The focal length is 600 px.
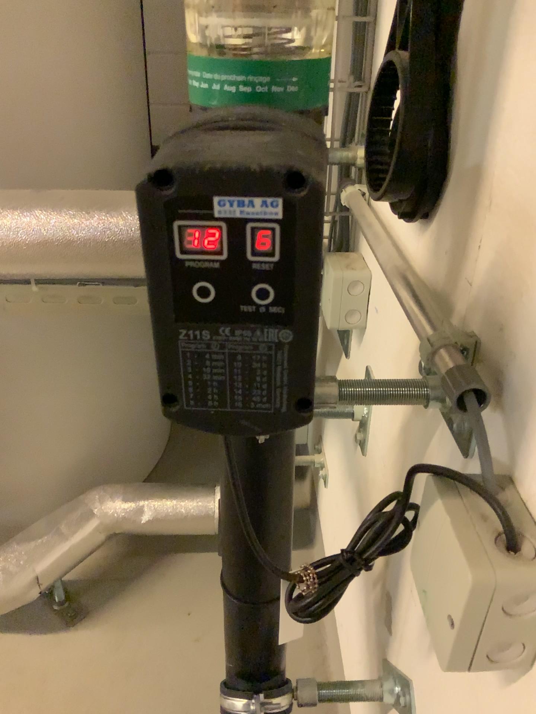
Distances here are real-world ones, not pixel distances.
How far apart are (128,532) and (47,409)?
0.98ft

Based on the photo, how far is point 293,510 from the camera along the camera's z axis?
4.80 ft

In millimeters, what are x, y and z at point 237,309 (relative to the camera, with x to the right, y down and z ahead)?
(-12, -16, 245)

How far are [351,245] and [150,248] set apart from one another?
1.45 feet

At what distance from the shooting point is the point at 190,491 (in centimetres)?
119

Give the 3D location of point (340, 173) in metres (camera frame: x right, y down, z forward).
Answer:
(0.09, -0.21, 0.71)

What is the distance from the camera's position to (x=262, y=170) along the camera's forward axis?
0.73 feet

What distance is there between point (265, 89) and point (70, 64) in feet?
2.69

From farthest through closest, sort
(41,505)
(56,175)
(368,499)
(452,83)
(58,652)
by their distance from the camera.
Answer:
(41,505), (58,652), (56,175), (368,499), (452,83)

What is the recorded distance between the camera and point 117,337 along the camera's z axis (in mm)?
1292

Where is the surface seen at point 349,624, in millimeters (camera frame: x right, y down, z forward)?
(121, 405, 875)

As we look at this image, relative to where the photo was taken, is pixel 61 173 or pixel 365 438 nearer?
pixel 365 438

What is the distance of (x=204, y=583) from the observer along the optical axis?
124 centimetres

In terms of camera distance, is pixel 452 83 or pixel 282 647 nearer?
pixel 452 83

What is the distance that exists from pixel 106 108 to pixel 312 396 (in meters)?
1.00

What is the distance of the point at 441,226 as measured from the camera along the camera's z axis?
0.47 metres

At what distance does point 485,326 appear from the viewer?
387 millimetres

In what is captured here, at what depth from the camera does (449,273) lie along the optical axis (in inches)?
17.7

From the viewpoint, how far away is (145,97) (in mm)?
1250

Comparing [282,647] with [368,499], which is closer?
[282,647]

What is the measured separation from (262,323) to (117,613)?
3.62ft

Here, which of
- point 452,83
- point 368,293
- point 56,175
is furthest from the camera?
point 56,175

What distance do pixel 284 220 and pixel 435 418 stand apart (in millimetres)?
330
